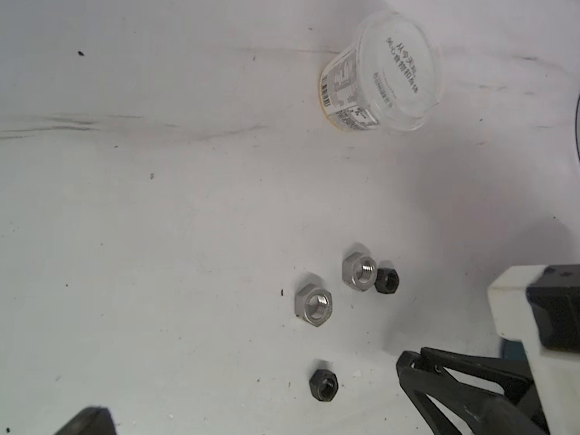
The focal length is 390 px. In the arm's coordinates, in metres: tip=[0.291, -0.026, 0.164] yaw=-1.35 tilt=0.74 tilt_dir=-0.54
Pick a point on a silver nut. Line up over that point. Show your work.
Silver nut: pixel (314, 300)
Where the gripper would land: (147, 304)
Gap right in the picture ≈ 0.114 m
Gap up in the picture ≈ -0.009 m
Picture right, in the arm's axes = (cos(yaw), sin(yaw)) = (cos(-1.35), sin(-1.35)) = (0.219, -0.976)
Picture up, in the arm's axes = (-sin(yaw), cos(yaw)) = (0.976, 0.219)
Move = gap right * picture right + gap up * picture up = 0.114 * (0.219, -0.976) + (-0.009) * (0.976, 0.219) = (0.016, -0.113) m
Goal = tip + move = (0.291, -0.026) + (0.016, -0.113) = (0.307, -0.139) m
Length of the move = sqrt(0.016^2 + (-0.113)^2) = 0.114 m
Lined up before moving (within 0.02 m)? 0.114 >= 0.02, so no
